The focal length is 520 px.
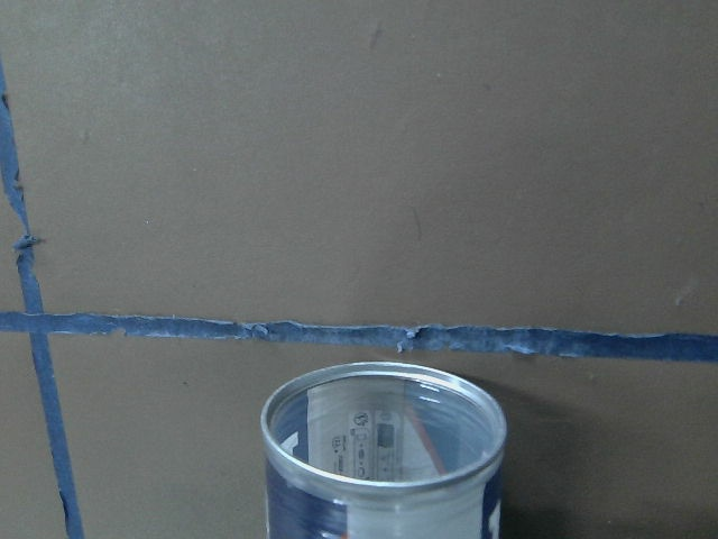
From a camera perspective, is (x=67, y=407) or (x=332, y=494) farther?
(x=67, y=407)

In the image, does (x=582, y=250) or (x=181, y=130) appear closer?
(x=582, y=250)

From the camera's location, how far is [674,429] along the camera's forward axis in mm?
179

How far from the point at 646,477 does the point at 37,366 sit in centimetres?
26.2

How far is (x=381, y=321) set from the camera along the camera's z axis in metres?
0.20

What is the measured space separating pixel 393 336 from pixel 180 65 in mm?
130

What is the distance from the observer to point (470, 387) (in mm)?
182

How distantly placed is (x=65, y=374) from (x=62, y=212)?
0.248 ft

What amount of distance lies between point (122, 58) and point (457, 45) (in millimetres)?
128

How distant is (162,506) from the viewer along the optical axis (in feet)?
0.80

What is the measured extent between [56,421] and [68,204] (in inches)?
4.16

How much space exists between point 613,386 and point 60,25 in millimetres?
251

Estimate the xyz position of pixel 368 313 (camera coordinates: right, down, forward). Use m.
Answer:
(0.003, 0.016, 0.198)

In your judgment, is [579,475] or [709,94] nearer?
[709,94]

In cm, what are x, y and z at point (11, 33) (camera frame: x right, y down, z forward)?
(-14.3, -9.8, 21.3)

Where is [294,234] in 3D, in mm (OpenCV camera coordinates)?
(-25, -15, 199)

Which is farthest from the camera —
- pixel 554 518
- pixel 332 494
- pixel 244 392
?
pixel 244 392

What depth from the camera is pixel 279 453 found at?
147 millimetres

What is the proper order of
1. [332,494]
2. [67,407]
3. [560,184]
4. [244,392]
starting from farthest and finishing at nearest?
[67,407]
[244,392]
[560,184]
[332,494]

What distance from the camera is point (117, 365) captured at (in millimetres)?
233

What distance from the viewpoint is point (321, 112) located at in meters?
0.19

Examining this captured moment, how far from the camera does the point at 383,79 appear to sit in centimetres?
18.0

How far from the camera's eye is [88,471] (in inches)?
9.85
